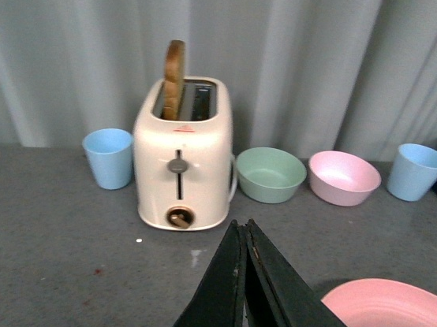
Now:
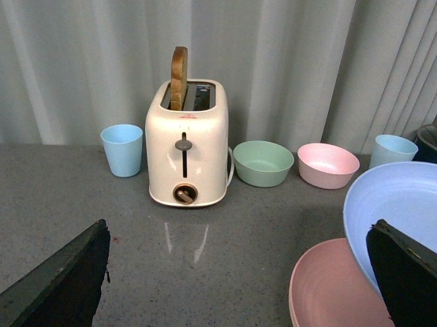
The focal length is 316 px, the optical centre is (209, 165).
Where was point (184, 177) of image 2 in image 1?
[179, 200]
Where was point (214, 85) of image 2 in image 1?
[215, 85]
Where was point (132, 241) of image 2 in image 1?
[117, 274]
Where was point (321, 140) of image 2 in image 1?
[335, 144]
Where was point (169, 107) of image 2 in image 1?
[162, 115]
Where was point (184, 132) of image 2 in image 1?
[178, 150]
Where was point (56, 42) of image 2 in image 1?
[31, 32]
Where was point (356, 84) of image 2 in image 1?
[377, 85]
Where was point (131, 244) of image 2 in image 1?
[116, 279]
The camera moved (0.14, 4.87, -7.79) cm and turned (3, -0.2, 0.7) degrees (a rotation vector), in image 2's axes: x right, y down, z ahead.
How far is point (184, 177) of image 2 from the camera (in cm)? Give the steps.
Match in image 1: (179, 200)
Lens distortion: small
Without the rotation = (179, 200) rotated by (-3, 0.2, -0.7) degrees = (180, 217)
Shift in y = 217 - 177 = 40 px
Pixels from centre = 217 - 165 = 52 px
Depth = (focal length × move down - pixels from centre × move ahead) / shift = (316 × 4.87 - 52 × (-7.79)) / 40 = (1538.92 - (-405.08)) / 40 = 1944 / 40 = 48.6 cm
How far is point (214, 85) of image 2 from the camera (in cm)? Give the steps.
Match in image 1: (215, 85)
Lens distortion: small
Without the rotation = (215, 85) rotated by (-3, 0.2, -0.7) degrees = (215, 102)
Shift in y = 102 - 85 = 17 px
Pixels from centre = 102 - 165 = -63 px
Depth = (focal length × move down - pixels from centre × move ahead) / shift = (316 × 4.87 - (-63) × (-7.79)) / 17 = (1538.92 - 490.77) / 17 = 1048.15 / 17 = 61.7 cm
